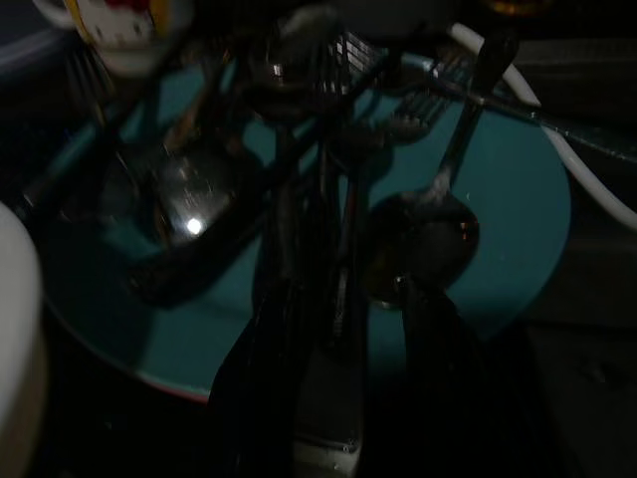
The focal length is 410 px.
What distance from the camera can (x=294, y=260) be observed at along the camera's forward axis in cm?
13.5

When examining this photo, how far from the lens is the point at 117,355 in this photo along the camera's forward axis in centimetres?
12.4

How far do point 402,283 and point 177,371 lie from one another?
0.233 feet

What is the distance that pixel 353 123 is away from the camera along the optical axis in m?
0.181

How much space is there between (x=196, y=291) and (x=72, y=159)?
9.5 centimetres

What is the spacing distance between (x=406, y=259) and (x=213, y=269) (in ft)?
0.235

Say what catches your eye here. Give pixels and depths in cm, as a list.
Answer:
- spoon [424,234]: 14.3 cm

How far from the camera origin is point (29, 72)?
304 millimetres

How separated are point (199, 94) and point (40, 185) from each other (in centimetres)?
9.1

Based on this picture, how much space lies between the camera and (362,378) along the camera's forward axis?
0.336 feet

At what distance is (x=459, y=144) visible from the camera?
186 mm

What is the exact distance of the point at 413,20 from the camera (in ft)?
0.991

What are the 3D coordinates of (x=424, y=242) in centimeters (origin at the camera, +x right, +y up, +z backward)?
(3.7, -0.2, -13.9)

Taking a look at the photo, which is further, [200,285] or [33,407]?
[200,285]

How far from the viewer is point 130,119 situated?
21.5 cm

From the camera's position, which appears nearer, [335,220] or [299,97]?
[335,220]

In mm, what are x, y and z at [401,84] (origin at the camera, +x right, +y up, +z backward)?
(48, 86, -227)

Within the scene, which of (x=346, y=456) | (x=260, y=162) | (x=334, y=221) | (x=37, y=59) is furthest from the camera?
(x=37, y=59)
